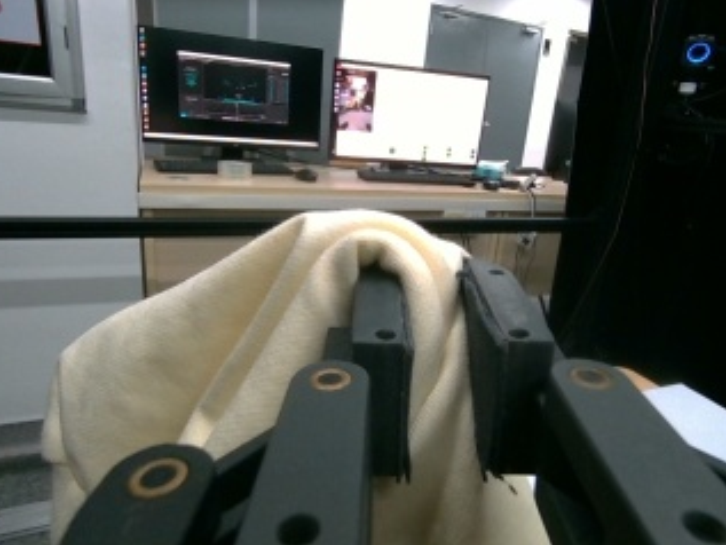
1. how far away is the cloth @ [273, 305] from the camera in this shot
Answer in a sentence. If something is missing from the image, reply "n/a".
I'd estimate 0.4 ft.
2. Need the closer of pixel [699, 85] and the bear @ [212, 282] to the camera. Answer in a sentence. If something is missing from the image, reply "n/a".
n/a
3. Which of the two, pixel [163, 317] or pixel [406, 253], is further from the camera? Tell me briefly.
pixel [163, 317]
4. how far away is pixel [413, 108] from pixel [447, 90]
Tell me briefly.
0.5 ft or so.
